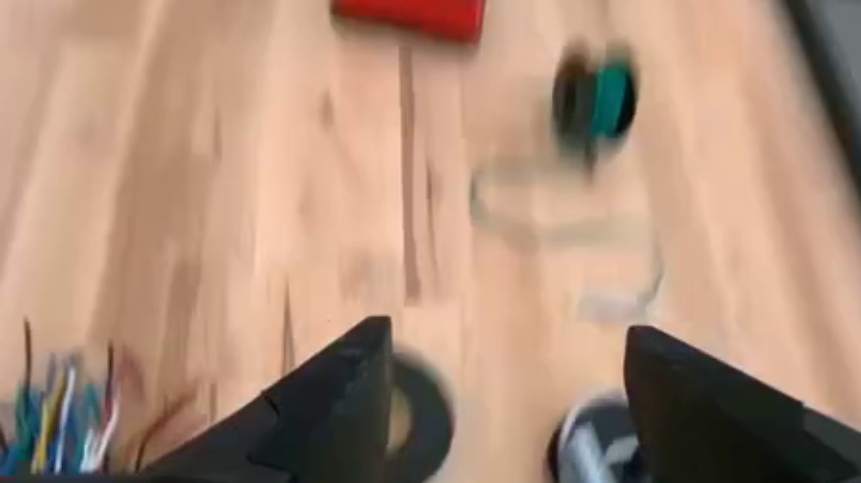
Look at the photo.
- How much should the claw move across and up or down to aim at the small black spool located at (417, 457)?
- 3.1 cm left / 15.9 cm down
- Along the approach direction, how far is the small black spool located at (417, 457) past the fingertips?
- 16.2 cm
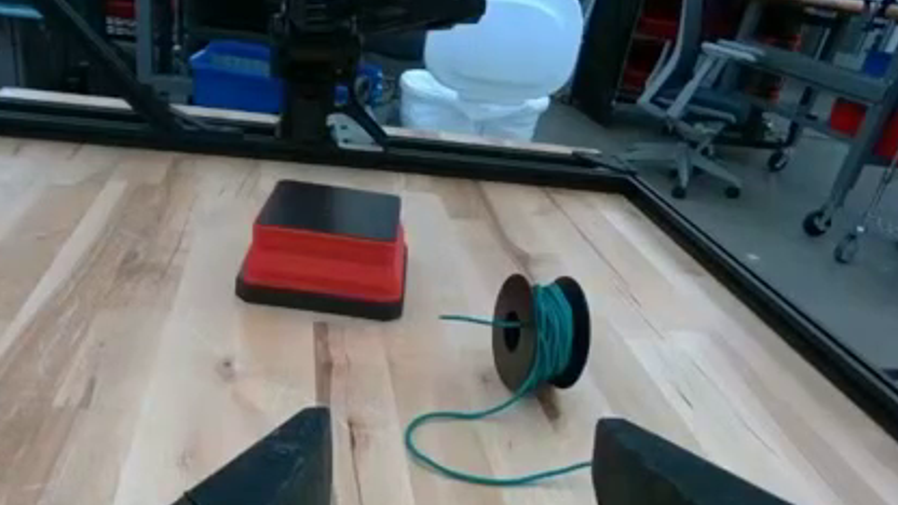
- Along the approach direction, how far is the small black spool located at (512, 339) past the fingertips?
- 29.5 cm
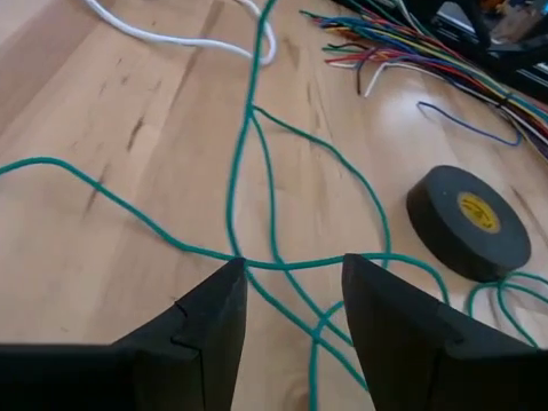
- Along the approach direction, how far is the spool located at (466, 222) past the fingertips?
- 10.2 cm
